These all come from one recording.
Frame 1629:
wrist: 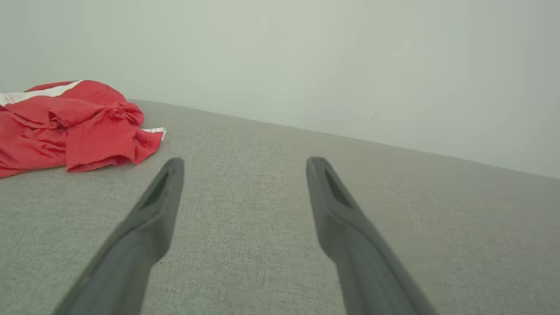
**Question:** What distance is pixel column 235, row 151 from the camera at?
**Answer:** About 38 centimetres.

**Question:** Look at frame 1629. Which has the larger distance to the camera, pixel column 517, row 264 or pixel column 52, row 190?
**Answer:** The more distant is pixel column 517, row 264.

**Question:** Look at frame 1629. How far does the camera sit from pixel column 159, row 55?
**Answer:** Depth: 64 centimetres.

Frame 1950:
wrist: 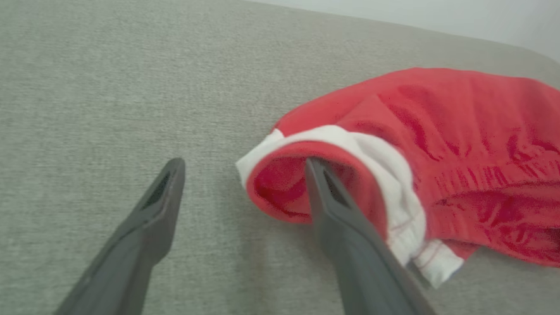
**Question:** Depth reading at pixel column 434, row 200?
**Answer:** Maybe 16 centimetres.

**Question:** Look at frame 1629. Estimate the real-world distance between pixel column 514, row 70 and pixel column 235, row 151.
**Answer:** Straight line: 67 centimetres.

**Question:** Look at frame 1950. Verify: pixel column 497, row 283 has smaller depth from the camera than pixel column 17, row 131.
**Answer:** no

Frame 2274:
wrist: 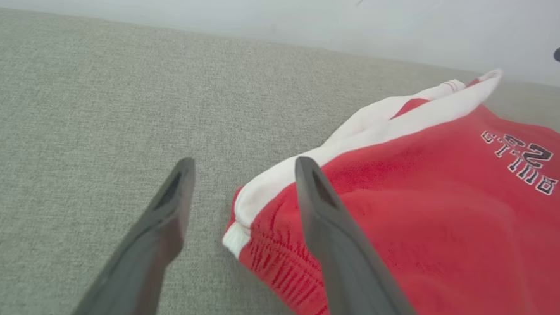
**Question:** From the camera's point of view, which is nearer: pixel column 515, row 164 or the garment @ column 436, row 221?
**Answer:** Should be the garment @ column 436, row 221.

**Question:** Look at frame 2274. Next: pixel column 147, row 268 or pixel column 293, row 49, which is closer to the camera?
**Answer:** Pixel column 147, row 268 is nearer.

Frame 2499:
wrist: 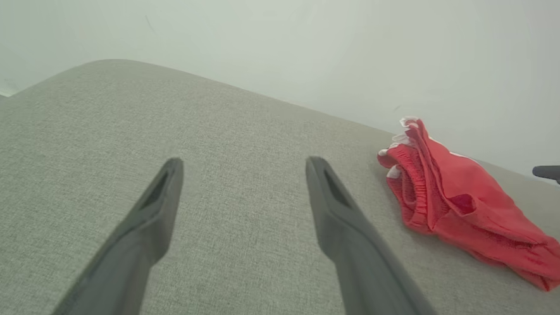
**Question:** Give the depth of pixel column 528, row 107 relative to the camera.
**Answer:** Roughly 71 centimetres.

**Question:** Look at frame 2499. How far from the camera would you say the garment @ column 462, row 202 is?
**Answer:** Around 31 centimetres.

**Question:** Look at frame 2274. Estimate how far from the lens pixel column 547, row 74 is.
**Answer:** 63 centimetres or so.

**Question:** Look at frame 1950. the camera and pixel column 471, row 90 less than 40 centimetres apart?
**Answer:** yes

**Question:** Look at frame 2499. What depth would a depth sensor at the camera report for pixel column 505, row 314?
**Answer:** 28 centimetres.

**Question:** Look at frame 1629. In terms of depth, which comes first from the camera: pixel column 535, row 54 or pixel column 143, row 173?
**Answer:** Should be pixel column 143, row 173.

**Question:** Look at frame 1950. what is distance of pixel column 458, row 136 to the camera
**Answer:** The camera is 18 centimetres from pixel column 458, row 136.

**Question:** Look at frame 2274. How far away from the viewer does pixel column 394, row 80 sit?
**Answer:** 34 centimetres.

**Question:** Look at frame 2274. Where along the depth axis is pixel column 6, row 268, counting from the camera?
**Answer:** The camera is 13 centimetres from pixel column 6, row 268.

